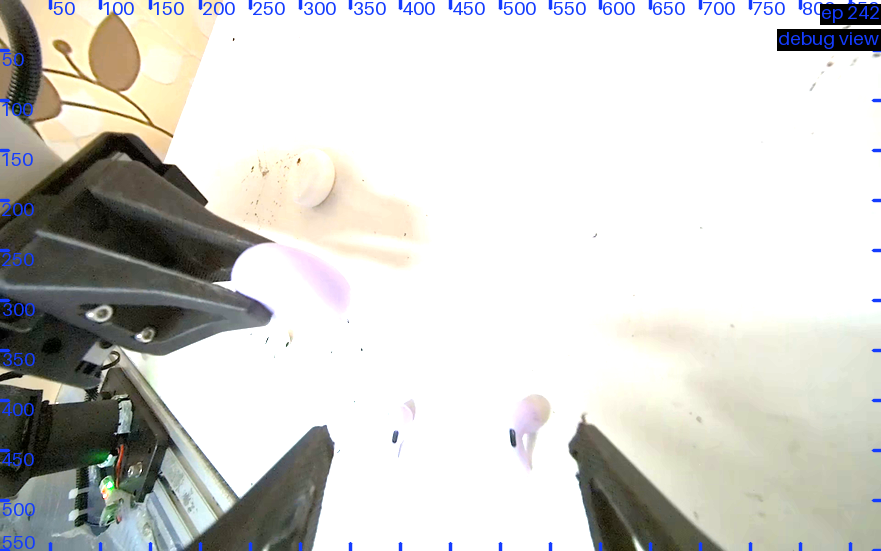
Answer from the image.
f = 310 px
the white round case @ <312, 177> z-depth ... 26.5 centimetres
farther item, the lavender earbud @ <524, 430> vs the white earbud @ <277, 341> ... the white earbud
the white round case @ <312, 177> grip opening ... 3.9 centimetres
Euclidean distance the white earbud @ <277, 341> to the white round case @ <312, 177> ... 13.2 centimetres
